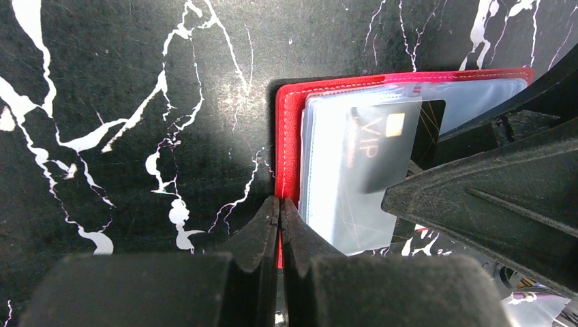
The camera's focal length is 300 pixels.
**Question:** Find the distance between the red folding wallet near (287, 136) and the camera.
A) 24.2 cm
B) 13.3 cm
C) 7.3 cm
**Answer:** B) 13.3 cm

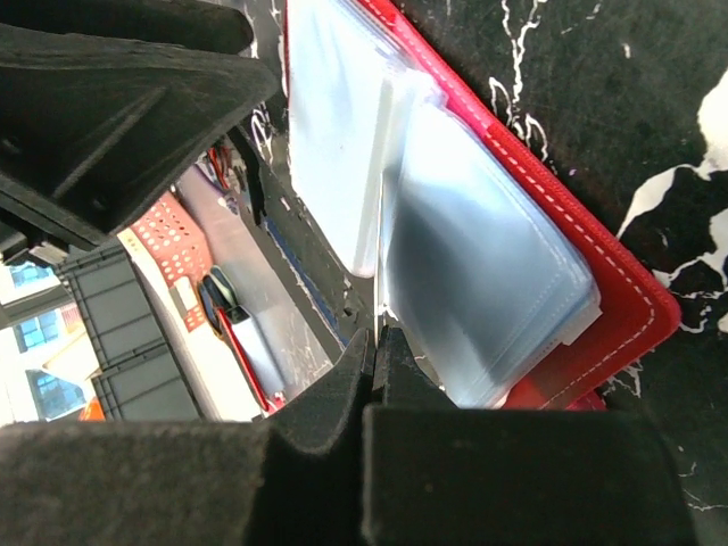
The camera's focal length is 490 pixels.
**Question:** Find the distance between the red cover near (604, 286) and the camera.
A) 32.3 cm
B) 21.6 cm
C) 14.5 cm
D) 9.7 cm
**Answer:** D) 9.7 cm

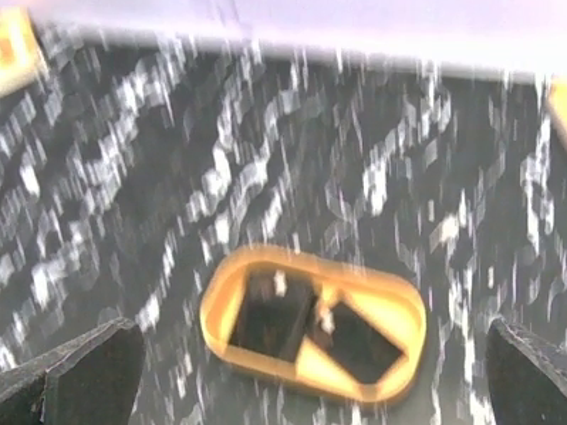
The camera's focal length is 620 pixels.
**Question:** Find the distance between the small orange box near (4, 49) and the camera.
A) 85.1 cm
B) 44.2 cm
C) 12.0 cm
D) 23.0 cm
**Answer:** A) 85.1 cm

